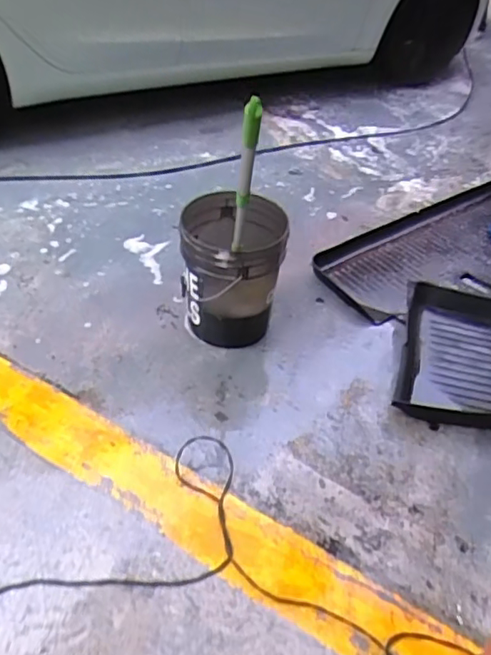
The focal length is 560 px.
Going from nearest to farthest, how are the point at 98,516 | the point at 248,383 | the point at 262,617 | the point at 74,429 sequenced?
the point at 262,617 < the point at 98,516 < the point at 74,429 < the point at 248,383

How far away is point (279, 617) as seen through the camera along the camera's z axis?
1.189 m

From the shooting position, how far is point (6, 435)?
1446 millimetres

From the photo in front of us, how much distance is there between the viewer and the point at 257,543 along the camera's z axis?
130.5 centimetres

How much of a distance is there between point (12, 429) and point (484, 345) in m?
1.460

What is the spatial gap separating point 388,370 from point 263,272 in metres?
0.519

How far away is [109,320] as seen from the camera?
5.952 ft

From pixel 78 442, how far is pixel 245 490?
0.452 m

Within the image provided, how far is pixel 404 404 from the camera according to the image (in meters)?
1.612

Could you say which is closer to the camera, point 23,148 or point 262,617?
point 262,617

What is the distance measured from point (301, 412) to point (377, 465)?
0.843 ft

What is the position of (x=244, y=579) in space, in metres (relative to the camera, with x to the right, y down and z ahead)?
(-0.002, 0.561, 1.241)

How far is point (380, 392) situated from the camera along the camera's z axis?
1691 mm

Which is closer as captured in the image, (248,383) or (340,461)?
(340,461)

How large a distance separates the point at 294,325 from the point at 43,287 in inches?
34.06

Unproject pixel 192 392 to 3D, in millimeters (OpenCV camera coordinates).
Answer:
(-153, 188, 1610)

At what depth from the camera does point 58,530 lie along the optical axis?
50.48 inches

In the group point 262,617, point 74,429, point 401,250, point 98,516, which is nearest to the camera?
point 262,617

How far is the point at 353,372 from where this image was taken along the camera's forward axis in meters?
1.733

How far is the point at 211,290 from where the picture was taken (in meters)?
1.576

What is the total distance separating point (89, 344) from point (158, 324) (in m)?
0.231

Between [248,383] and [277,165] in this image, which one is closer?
[248,383]

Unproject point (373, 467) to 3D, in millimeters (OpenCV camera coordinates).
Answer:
(343, 375, 1496)
